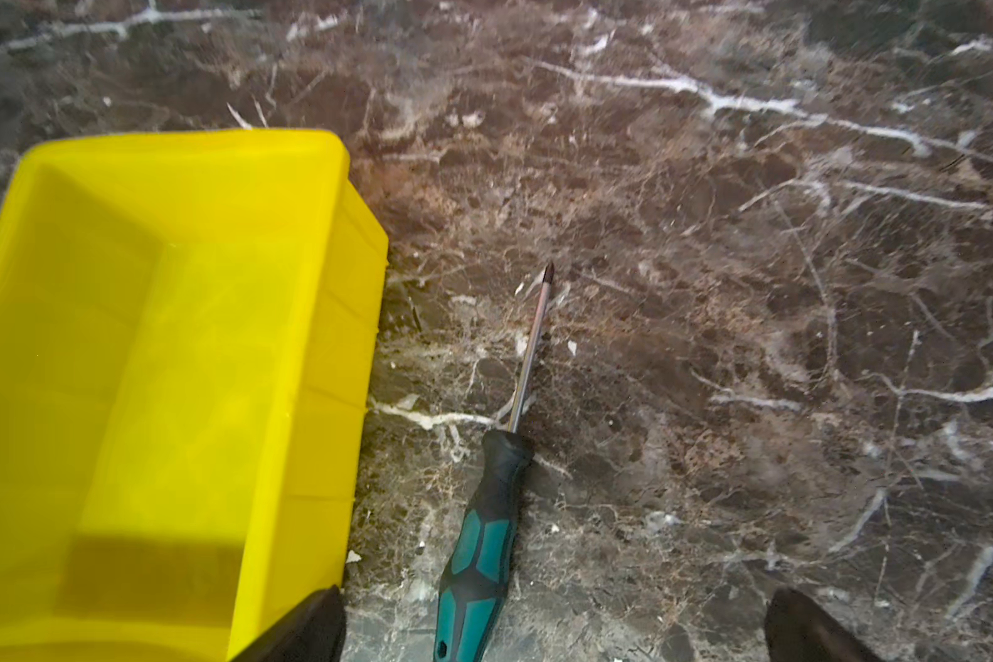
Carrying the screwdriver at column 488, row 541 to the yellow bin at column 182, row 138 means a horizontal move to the left in the frame.
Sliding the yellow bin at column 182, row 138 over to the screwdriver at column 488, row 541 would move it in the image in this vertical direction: down.
